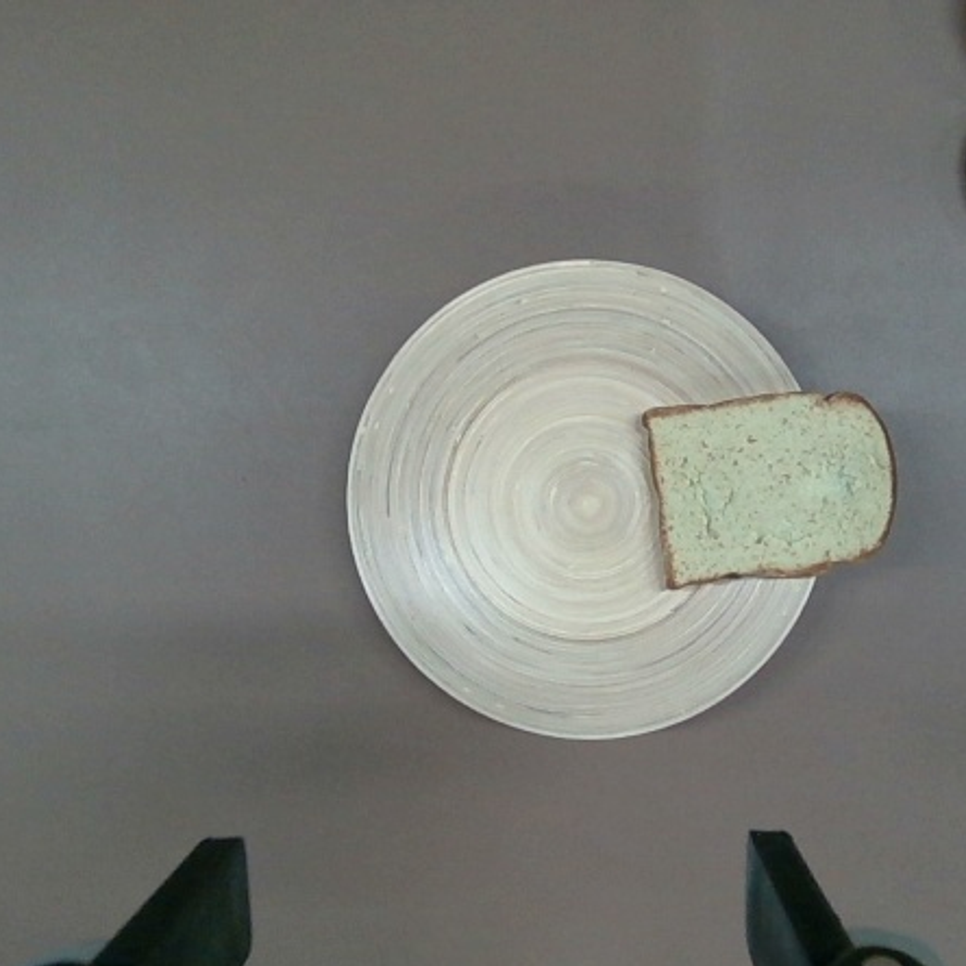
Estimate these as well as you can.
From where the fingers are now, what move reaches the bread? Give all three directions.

0.138 m to the right, then 0.057 m up, then 0.350 m forward.

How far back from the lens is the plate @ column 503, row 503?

~0.559 m.

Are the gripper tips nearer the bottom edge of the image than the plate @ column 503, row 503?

Yes.

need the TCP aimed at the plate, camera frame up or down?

Up.

